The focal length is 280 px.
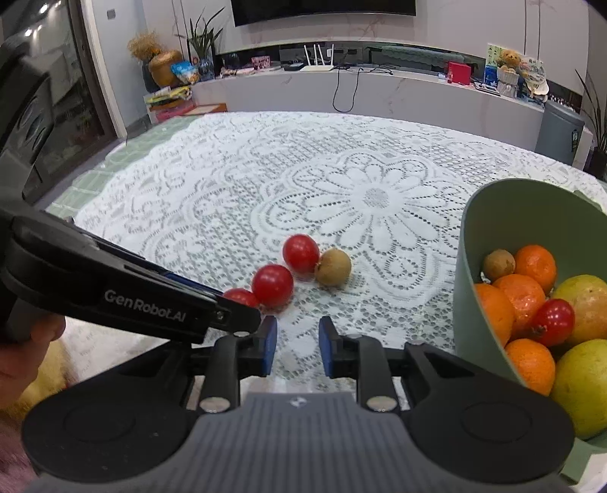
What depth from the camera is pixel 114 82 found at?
6.074 feet

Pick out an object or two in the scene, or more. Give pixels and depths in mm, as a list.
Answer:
- green bowl (493, 227): 171 mm

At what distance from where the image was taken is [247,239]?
267mm

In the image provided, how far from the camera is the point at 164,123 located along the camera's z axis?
0.645 m

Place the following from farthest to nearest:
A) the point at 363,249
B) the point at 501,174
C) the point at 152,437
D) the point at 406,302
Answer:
the point at 501,174
the point at 363,249
the point at 406,302
the point at 152,437

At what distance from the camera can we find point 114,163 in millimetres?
483

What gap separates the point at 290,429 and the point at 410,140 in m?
0.447

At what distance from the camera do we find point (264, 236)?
26.6 cm

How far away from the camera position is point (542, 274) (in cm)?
15.2

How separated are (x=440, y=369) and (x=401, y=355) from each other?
0.059ft

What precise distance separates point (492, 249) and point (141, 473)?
23.6cm

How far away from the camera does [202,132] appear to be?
51.9 centimetres

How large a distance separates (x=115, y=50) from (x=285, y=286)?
2935mm

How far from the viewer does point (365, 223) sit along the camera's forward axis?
0.263m

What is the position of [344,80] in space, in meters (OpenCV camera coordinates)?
(0.265, -1.020, 1.419)

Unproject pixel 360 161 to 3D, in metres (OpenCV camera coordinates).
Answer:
(0.081, -0.122, 0.352)

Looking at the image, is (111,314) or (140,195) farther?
(140,195)

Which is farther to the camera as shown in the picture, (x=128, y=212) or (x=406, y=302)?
(x=128, y=212)
